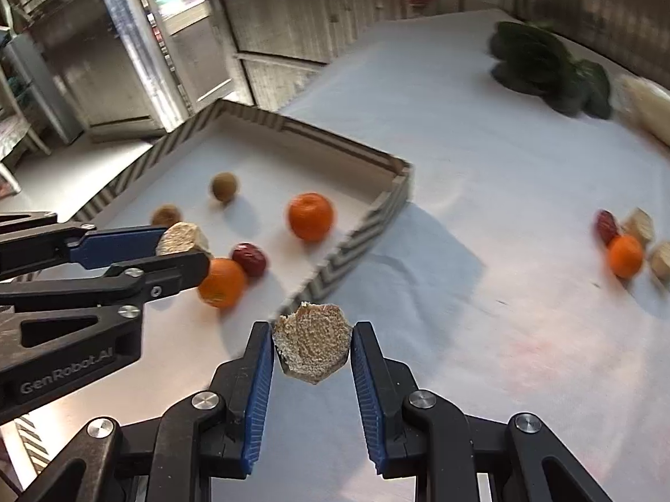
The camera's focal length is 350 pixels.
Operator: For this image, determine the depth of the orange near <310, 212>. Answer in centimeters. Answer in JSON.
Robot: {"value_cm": 23}
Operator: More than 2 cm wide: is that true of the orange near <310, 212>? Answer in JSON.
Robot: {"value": true}
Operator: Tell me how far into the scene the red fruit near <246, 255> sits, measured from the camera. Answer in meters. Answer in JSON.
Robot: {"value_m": 0.23}
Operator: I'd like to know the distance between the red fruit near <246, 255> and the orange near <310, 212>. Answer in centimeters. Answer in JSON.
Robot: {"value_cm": 5}
